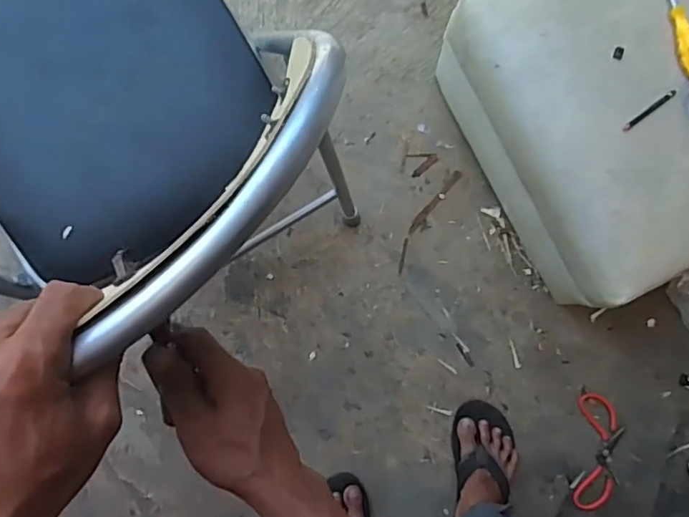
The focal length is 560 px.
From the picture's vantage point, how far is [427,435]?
1037mm

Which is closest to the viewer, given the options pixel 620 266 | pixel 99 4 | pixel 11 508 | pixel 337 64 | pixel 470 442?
pixel 11 508

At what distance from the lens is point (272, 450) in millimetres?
388

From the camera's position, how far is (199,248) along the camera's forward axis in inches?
11.20

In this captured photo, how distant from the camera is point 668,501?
3.369ft

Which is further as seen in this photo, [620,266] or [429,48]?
[429,48]

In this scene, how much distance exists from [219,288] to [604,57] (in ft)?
2.458

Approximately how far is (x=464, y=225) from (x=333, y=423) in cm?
44.4

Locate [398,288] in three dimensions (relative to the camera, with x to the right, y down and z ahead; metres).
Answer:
(0.102, 0.056, 1.061)

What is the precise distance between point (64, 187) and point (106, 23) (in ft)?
0.632

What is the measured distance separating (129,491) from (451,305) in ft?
2.259

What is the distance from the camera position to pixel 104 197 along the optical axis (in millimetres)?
657

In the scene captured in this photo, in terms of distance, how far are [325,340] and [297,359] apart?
6.5 cm

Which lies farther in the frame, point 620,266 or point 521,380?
point 521,380

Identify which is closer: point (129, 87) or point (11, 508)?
point (11, 508)

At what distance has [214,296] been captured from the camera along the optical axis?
1.069 metres

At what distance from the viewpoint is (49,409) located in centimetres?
25.9

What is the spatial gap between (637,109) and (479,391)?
555 millimetres

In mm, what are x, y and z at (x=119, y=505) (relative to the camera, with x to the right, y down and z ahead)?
(-413, 454, 1042)

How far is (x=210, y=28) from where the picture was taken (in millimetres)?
662

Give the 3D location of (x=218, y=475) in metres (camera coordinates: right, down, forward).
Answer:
(-0.083, 0.143, 0.374)

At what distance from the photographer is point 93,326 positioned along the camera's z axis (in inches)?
11.12

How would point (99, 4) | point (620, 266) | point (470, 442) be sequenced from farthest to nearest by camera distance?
point (470, 442)
point (620, 266)
point (99, 4)
